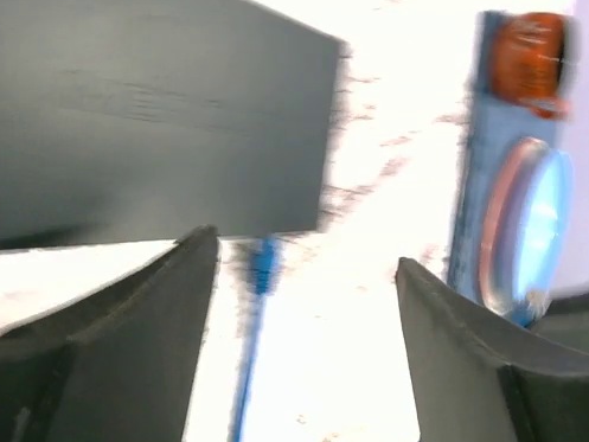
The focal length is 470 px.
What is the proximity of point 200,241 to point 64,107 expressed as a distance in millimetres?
58

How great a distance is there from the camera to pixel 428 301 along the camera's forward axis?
0.356 ft

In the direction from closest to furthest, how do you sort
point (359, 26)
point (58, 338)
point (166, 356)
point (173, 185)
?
point (58, 338)
point (166, 356)
point (173, 185)
point (359, 26)

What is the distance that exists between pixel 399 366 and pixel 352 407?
0.230 ft

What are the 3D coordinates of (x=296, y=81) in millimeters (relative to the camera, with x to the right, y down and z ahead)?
(1, -63, 209)

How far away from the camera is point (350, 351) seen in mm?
339

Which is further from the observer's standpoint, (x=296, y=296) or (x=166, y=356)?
(x=296, y=296)

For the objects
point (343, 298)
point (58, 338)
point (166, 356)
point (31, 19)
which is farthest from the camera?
point (343, 298)

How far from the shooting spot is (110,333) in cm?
7.8

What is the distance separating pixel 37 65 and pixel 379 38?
0.698 feet

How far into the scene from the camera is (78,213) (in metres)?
0.152

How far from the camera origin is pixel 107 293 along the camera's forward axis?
0.331 feet

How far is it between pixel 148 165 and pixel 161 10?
2.07 inches

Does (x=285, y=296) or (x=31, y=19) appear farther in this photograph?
(x=285, y=296)

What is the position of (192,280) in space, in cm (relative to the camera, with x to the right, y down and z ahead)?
(-2.7, 1.6, 12.6)

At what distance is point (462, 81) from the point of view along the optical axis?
1.262 ft

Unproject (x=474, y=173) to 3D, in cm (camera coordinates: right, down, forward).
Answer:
(16.8, -4.4, 42.1)

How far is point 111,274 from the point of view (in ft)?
0.634

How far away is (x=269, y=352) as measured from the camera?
0.900ft

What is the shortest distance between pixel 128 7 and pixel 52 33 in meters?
0.026

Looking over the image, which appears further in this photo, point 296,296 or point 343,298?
point 343,298

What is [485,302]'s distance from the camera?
49.9cm

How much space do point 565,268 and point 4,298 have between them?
2.302 ft
